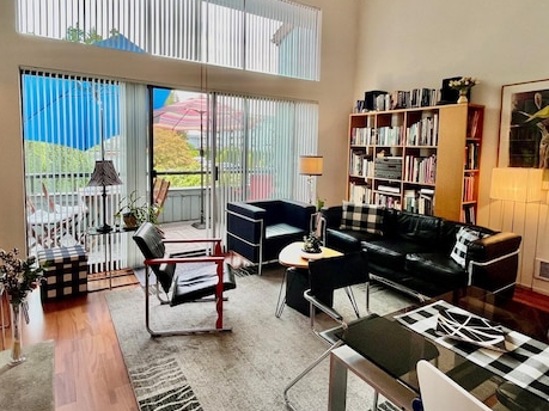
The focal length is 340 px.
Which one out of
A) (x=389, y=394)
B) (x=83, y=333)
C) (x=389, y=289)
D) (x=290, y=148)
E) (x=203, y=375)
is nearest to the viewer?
(x=389, y=394)

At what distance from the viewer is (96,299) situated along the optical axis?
3.26 metres

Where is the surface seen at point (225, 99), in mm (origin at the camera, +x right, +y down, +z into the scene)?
(-635, -1375, 4298)

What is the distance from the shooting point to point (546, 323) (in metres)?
1.55

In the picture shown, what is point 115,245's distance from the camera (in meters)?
3.89

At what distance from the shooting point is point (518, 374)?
119cm

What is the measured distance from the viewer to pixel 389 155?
4.92 metres

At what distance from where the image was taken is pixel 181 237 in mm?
4994

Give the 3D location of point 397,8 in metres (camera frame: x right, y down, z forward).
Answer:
(1.76, -2.83, 4.76)

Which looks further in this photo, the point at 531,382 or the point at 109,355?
the point at 109,355

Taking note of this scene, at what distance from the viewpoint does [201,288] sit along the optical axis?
2650 mm

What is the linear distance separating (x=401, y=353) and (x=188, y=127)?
375 centimetres

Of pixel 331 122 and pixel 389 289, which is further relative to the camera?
pixel 331 122

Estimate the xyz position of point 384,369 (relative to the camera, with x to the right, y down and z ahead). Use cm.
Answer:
(36, 54, 121)

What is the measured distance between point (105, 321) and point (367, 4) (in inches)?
216

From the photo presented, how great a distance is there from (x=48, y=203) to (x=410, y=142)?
4229 mm

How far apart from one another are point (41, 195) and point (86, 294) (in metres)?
1.08

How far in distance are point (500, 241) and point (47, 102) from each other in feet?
14.3

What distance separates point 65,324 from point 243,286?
5.27 ft

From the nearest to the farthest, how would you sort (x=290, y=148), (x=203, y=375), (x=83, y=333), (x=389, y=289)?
(x=203, y=375) < (x=83, y=333) < (x=389, y=289) < (x=290, y=148)

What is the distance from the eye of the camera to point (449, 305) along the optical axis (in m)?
1.70

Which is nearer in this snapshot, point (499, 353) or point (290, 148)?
point (499, 353)

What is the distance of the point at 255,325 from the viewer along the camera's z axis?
2882mm
